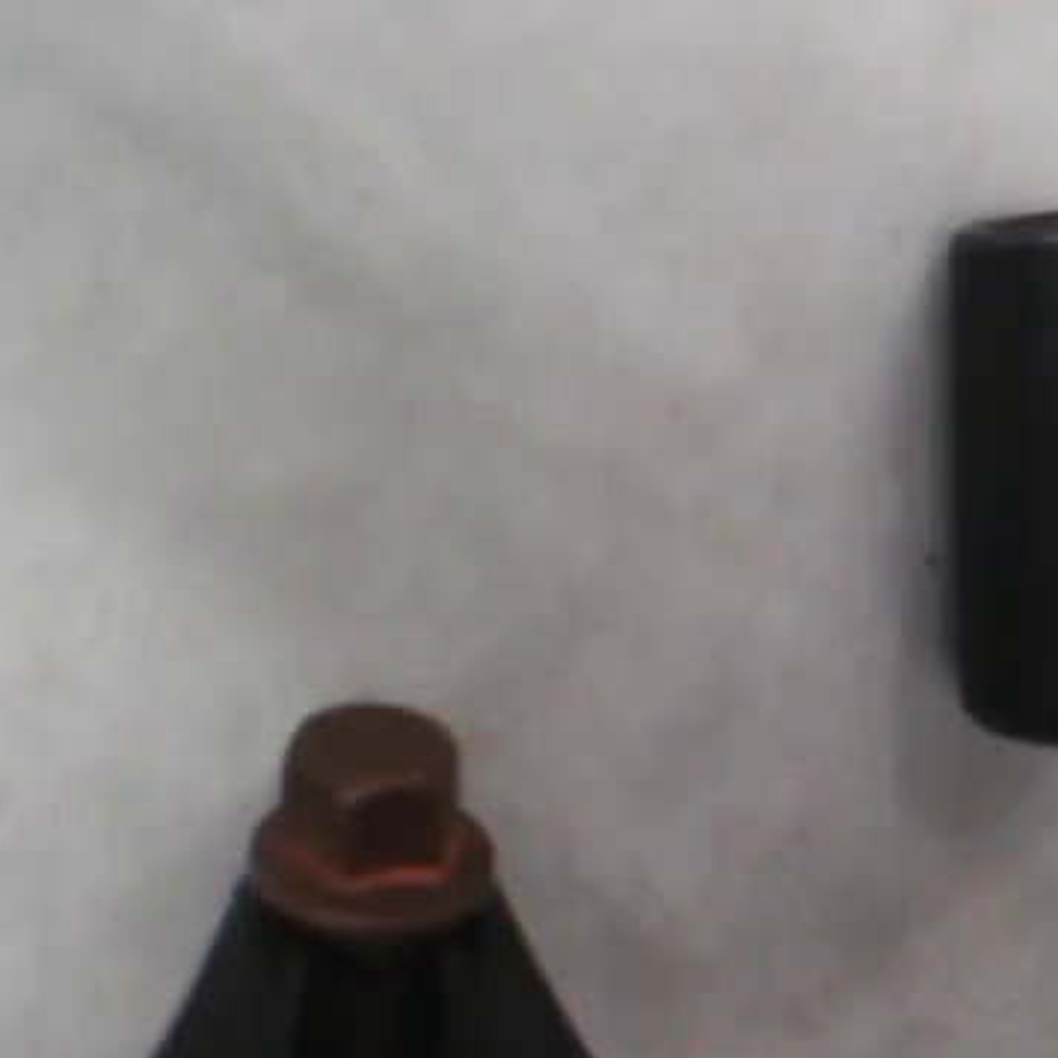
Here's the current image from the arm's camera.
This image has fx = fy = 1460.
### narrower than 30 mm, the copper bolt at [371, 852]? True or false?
True.

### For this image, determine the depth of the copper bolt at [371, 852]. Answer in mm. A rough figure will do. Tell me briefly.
I'd estimate 100 mm.

